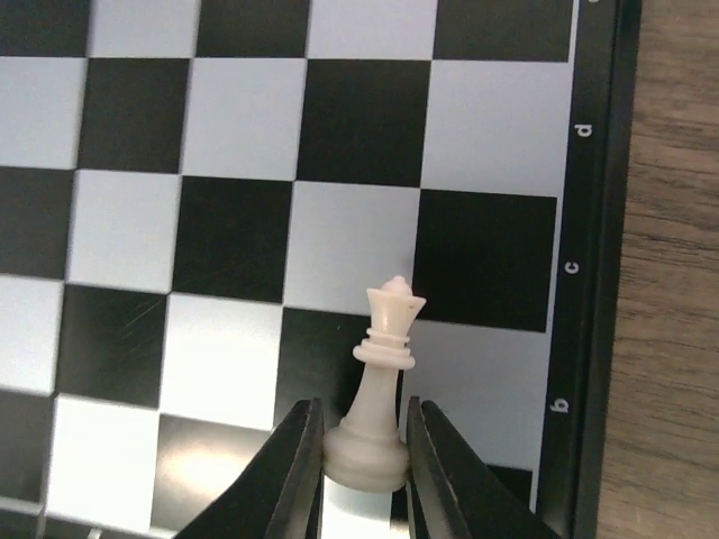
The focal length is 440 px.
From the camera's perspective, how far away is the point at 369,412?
3.41 inches

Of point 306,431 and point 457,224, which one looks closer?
point 306,431

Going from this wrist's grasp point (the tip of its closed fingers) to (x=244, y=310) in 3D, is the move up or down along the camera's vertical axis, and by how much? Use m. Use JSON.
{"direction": "up", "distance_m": 0.024}

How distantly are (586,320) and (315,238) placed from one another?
67 millimetres

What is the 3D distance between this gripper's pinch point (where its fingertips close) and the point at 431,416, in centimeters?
2.0

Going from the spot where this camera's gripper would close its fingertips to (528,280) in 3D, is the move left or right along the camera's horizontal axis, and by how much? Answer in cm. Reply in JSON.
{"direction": "right", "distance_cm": 3.8}

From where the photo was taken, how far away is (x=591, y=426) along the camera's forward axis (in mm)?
99

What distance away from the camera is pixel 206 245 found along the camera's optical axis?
0.12 m

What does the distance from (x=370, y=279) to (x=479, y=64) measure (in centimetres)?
5.8

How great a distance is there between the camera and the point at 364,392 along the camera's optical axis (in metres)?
0.09

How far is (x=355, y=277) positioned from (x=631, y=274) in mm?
72

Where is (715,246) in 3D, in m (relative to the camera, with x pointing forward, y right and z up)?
(0.110, 0.091, 0.006)

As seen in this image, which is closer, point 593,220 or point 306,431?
point 306,431

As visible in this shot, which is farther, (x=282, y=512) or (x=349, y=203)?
(x=349, y=203)

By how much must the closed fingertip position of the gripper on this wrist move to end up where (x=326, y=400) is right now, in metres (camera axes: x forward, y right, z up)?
(0.013, -0.009, 0.002)

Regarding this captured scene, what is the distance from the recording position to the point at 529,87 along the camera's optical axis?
10.3 centimetres

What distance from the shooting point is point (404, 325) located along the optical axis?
0.09 m

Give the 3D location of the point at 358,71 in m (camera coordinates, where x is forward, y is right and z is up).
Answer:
(0.109, 0.000, 0.050)

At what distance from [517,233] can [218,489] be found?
0.10m

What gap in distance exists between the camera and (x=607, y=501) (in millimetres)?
113

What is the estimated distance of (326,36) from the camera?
0.11 m

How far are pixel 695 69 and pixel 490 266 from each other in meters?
0.08

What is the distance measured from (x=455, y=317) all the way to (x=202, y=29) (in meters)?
0.10

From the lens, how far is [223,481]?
0.369 feet

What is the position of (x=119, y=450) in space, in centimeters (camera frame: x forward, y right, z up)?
(11.7, -6.4, -4.9)
